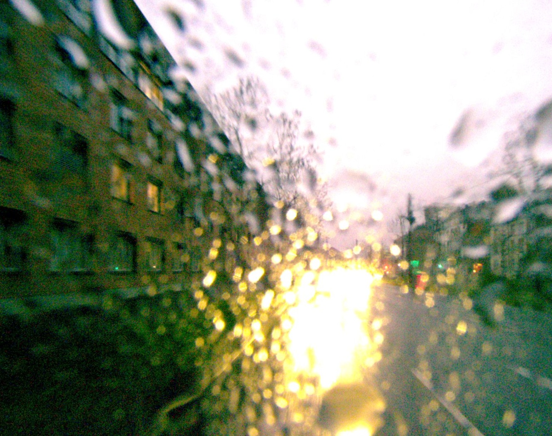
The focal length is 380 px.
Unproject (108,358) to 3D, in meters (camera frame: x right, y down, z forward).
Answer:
(-2.84, 2.43, 6.49)

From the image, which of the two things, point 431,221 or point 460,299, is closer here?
point 460,299

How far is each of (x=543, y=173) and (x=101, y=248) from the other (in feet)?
61.1

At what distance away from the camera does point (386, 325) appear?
35.4 ft

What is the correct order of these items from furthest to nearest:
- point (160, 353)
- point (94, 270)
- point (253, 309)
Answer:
point (94, 270) > point (253, 309) > point (160, 353)

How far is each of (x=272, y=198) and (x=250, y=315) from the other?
17319 mm

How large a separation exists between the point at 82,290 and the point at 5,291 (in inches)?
144

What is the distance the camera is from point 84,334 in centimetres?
922

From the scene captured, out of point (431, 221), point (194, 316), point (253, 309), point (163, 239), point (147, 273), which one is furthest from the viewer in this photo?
point (431, 221)

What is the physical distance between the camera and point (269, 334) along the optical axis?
10.1 m

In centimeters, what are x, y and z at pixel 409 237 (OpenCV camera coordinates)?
(1450, 209, 3932)

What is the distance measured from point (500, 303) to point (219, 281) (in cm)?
2580

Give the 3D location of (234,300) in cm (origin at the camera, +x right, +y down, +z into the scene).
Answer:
(-194, 403, 1805)

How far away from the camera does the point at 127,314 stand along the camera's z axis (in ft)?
43.1

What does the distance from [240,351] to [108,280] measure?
1214cm

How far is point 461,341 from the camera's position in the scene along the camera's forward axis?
7.86 meters

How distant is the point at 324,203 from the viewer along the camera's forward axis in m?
28.6

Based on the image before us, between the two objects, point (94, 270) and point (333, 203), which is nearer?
point (94, 270)

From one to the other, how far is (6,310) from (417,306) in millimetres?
14756

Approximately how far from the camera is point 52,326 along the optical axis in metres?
10.5

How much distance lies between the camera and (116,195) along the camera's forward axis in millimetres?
19894

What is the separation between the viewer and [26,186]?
530 inches

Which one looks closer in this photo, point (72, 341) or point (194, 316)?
point (72, 341)
